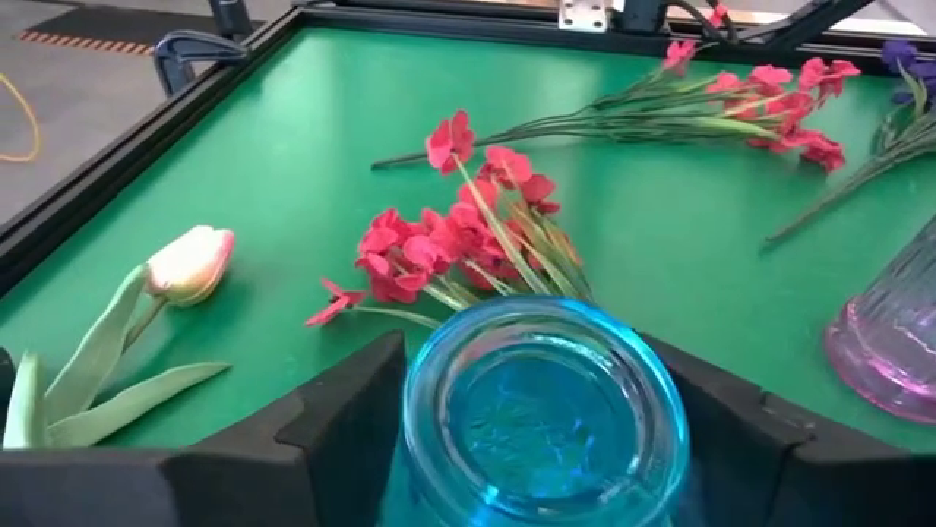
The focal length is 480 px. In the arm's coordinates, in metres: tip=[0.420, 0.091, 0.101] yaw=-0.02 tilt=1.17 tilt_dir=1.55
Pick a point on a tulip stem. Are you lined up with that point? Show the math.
Tulip stem: at (157, 305)
Spot straight below the gripper: (494, 517)
Offset right in the picture ~ -0.163 m
Offset up in the picture ~ 0.087 m
Picture right, in the arm's axes = (cos(yaw), sin(yaw)) = (cos(-0.02), sin(-0.02)) = (1.000, -0.020)
Picture up, in the arm's axes = (-sin(yaw), cos(yaw)) = (0.020, 1.000)
Move = offset right * picture right + offset up * picture up = -0.163 * (1.000, -0.020) + 0.087 * (0.020, 1.000) = (-0.161, 0.090) m
Target = tip + move = (0.420, 0.091) + (-0.161, 0.090) = (0.259, 0.181) m
Distance to move = sqrt((-0.161)**2 + 0.090**2) = 0.184 m
Lined up (within 0.02 m)? 0.184 >= 0.02, so no
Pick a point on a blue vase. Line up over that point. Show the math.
Blue vase: at (544, 436)
Spot straight below the gripper: (494, 517)
Offset right in the picture ~ 0.003 m
Offset up in the picture ~ -0.027 m (measured in the arm's xy plane; from this camera angle, the point appears above the landing spot)
Picture right, in the arm's axes = (cos(yaw), sin(yaw)) = (cos(-0.02), sin(-0.02)) = (1.000, -0.020)
Picture up, in the arm's axes = (-sin(yaw), cos(yaw)) = (0.020, 1.000)
Move = offset right * picture right + offset up * picture up = 0.003 * (1.000, -0.020) + (-0.027) * (0.020, 1.000) = (0.002, -0.027) m
Target = tip + move = (0.420, 0.091) + (0.002, -0.027) = (0.422, 0.064) m
Distance to move = sqrt(0.002**2 + (-0.027)**2) = 0.027 m
Lined up before the move (within 0.02 m)? 0.027 >= 0.02, so no
